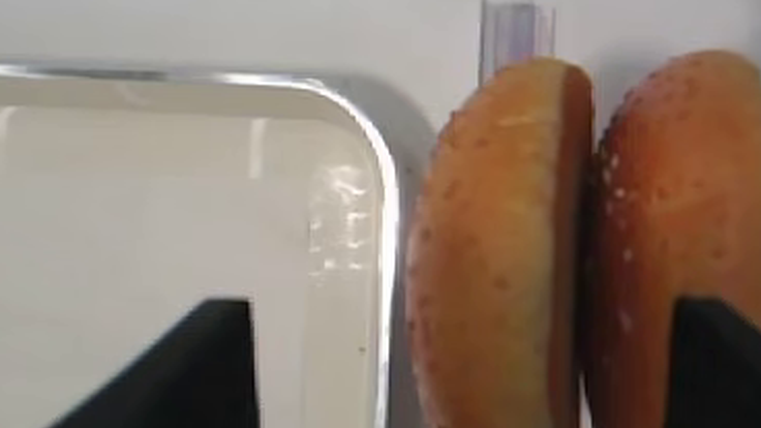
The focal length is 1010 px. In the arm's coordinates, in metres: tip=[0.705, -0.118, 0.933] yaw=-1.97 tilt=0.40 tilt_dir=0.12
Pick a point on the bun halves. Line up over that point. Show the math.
Bun halves: pixel (613, 294)
Going straight down, the gripper lands at: (504, 312)
Error right in the picture: about 0.016 m
Error up in the picture: about -0.001 m
Picture right, in the arm's axes = (cos(yaw), sin(yaw)) = (cos(-1.97), sin(-1.97)) = (-0.389, -0.921)
Picture up, in the arm's axes = (-sin(yaw), cos(yaw)) = (0.921, -0.389)
Move = error right * picture right + error up * picture up = 0.016 * (-0.389, -0.921) + (-0.001) * (0.921, -0.389) = (-0.007, -0.014) m
Target = tip + move = (0.705, -0.118) + (-0.007, -0.014) = (0.698, -0.132) m
Length of the move = sqrt((-0.007)^2 + (-0.014)^2) = 0.016 m
Lined up already (within 0.02 m)? 0.016 < 0.02, so yes
